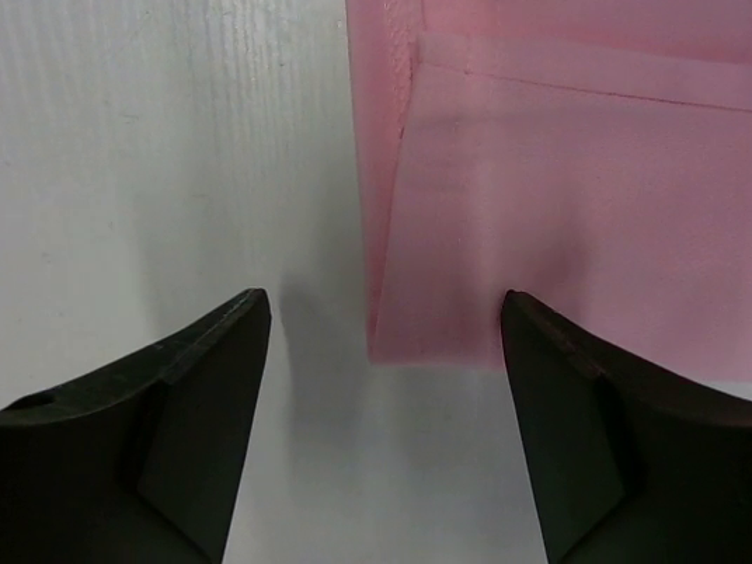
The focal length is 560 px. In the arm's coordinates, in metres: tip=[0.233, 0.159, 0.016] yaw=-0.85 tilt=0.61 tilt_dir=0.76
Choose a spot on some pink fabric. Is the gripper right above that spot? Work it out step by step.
Pink fabric: at (616, 149)
Spot straight below the gripper: (383, 292)
Error right in the image ~ 0.060 m
Error up in the image ~ 0.040 m
Image right, in the arm's axes = (cos(yaw), sin(yaw)) = (cos(-0.85), sin(-0.85)) = (0.660, -0.751)
Image up, in the arm's axes = (-sin(yaw), cos(yaw)) = (0.751, 0.660)
Move = error right * image right + error up * image up = 0.060 * (0.660, -0.751) + 0.040 * (0.751, 0.660) = (0.070, -0.019) m
Target = tip + move = (0.233, 0.159) + (0.070, -0.019) = (0.303, 0.140) m
Length of the move = sqrt(0.070**2 + (-0.019)**2) = 0.073 m
Lined up (within 0.02 m)? 0.073 >= 0.02, so no
